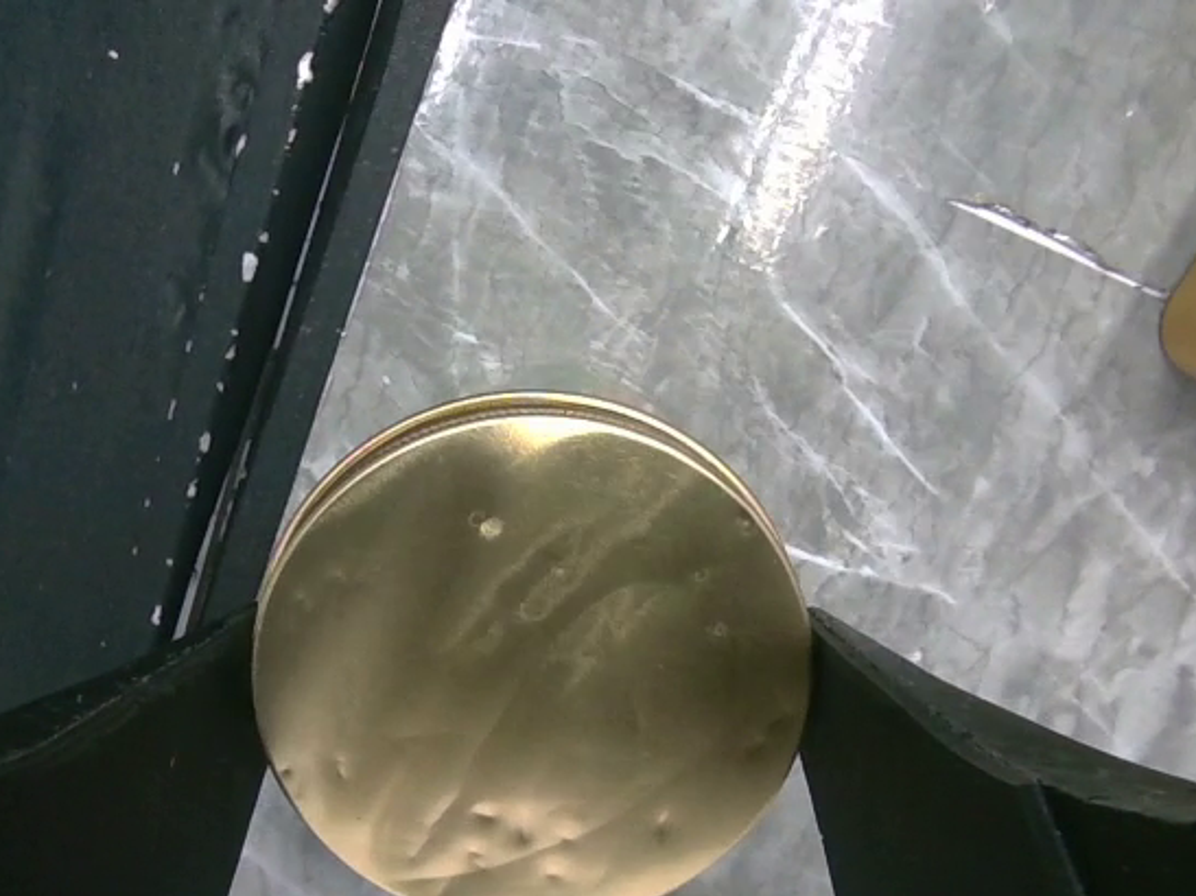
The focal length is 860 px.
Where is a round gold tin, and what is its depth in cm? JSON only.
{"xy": [530, 656], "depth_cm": 11.4}
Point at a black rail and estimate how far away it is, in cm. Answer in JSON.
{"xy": [44, 328], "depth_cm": 17.3}
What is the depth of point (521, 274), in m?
0.17
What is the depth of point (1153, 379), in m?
0.18
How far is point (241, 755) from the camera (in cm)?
12.9
